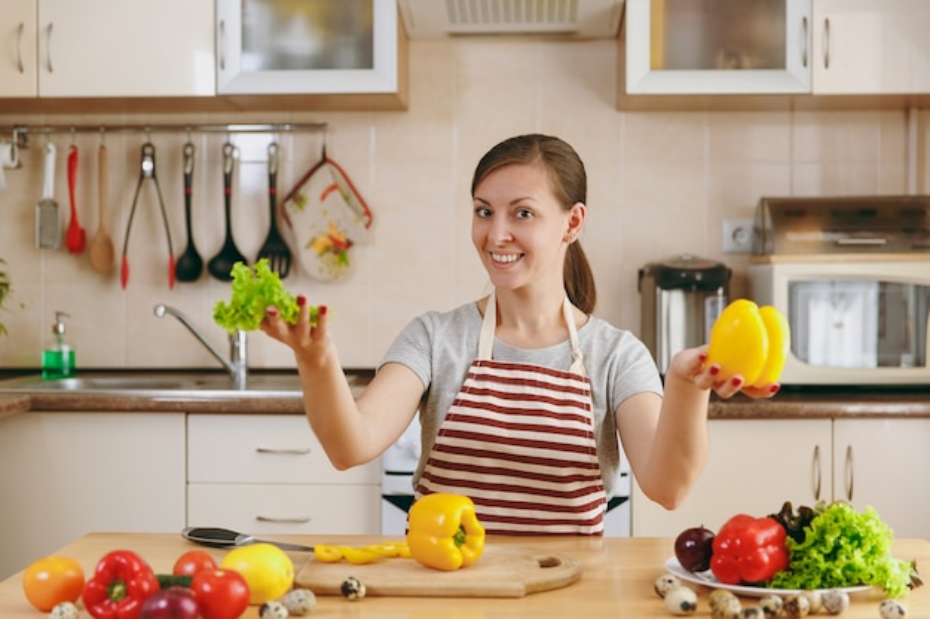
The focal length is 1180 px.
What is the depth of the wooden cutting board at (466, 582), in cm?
134.0
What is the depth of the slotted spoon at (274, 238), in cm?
337.1
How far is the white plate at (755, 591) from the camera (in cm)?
130.9
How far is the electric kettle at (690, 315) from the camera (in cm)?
308.4
